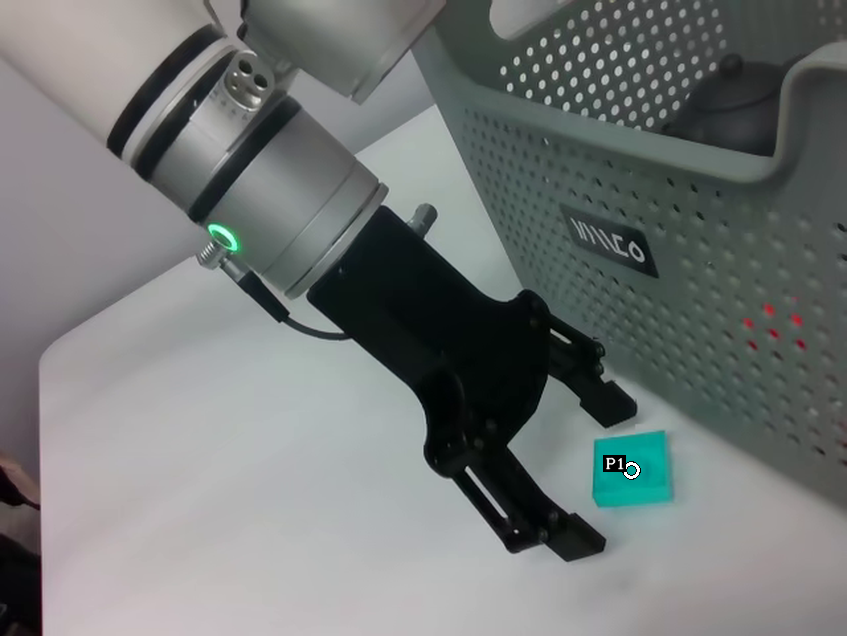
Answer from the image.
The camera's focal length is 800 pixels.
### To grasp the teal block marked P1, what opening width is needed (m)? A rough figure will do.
0.03

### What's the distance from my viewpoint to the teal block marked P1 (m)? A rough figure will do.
0.34

